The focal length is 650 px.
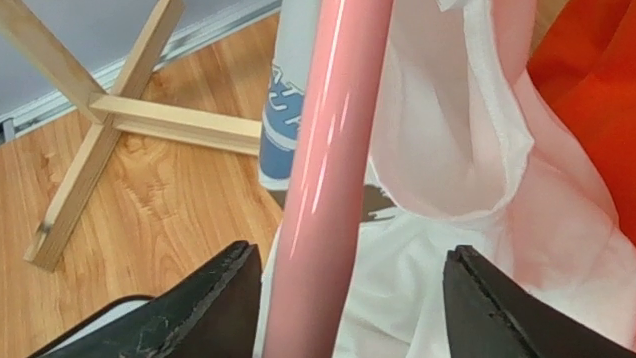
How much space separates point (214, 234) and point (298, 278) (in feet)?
1.310

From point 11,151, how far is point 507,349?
59.4 cm

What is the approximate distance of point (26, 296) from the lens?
0.518 meters

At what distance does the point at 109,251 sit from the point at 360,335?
0.225m

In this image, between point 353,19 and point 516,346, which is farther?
point 353,19

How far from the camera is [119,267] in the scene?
1.672ft

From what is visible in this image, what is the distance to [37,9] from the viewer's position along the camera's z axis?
582 mm

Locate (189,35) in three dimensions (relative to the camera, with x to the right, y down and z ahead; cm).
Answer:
(-12.1, -13.6, 61.9)

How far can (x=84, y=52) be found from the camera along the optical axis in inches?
24.93

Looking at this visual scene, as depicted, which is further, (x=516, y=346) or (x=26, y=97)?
(x=26, y=97)

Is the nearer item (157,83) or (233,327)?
(233,327)

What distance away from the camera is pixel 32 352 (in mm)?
493

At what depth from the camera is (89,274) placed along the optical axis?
20.22 inches

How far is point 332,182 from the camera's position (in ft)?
0.362

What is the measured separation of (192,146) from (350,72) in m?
0.449

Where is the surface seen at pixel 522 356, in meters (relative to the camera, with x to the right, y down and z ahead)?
(0.026, 0.022, 0.079)

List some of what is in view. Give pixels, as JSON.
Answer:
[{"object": "white shirt", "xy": [446, 169]}]

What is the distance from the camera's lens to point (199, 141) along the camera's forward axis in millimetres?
526
